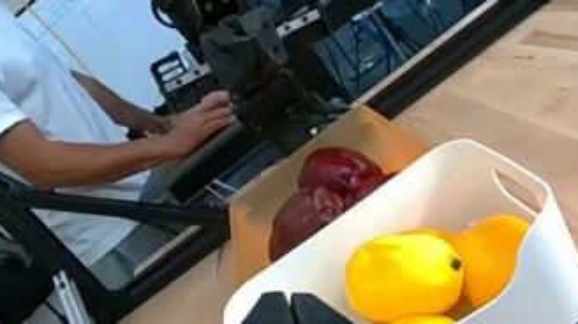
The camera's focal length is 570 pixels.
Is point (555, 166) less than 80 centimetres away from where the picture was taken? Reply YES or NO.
YES
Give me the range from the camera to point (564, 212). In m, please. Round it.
Point (564, 212) sits about 0.39 metres away.
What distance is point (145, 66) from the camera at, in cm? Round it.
Around 353 centimetres.
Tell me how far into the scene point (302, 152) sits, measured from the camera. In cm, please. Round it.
It's about 66 centimetres away.
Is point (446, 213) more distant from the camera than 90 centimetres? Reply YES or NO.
NO
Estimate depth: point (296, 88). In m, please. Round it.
Somewhere near 0.73 metres.
